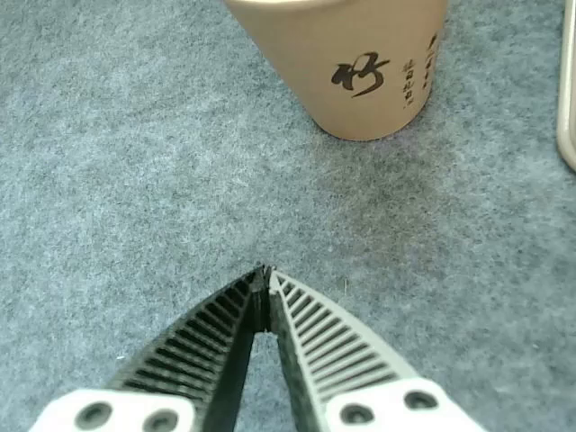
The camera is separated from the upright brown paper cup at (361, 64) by 4.3 inches.
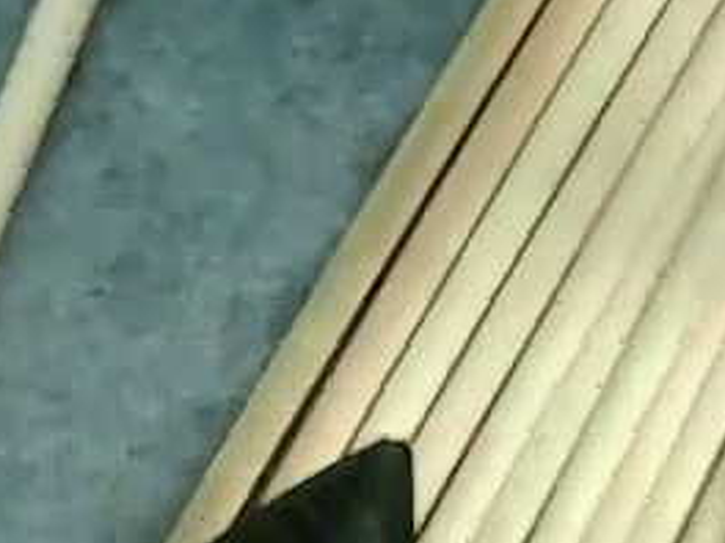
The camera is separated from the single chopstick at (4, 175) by 6.1 inches.
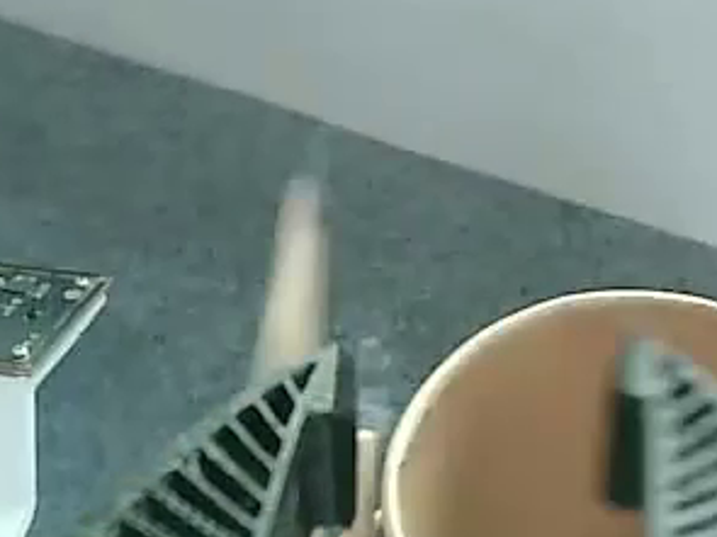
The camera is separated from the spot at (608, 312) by 7.7 inches.
